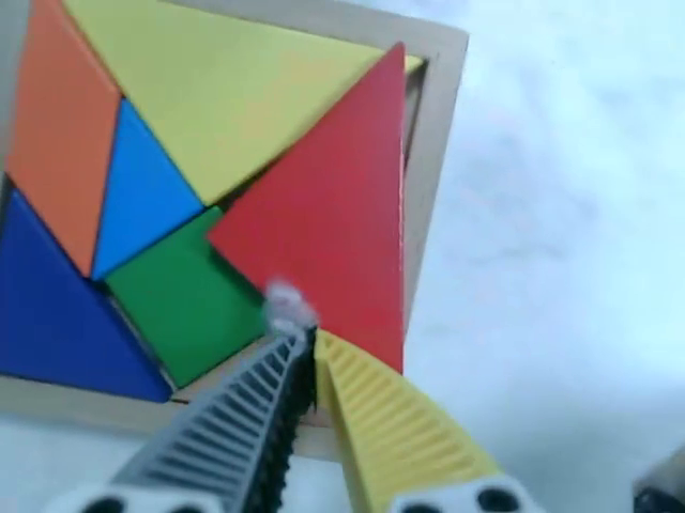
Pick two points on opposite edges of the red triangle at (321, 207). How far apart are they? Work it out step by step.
Actual size ≈ 4.2 cm
Endpoints: (230, 207), (402, 207)
Apparent size = 402 − 230 = 172 px
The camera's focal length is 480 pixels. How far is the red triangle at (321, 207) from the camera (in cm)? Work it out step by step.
Depth = focal length × actual size ÷ apparent size = 480 × 4.2 ÷ 172 = 11.7 cm
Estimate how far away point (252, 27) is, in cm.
12.4
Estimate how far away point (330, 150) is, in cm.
11.8
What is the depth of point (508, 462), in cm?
14.1
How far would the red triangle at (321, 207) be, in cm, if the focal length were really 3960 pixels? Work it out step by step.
Depth = focal length × actual size ÷ apparent size = 3960 × 4.2 ÷ 172 = 96.7 cm
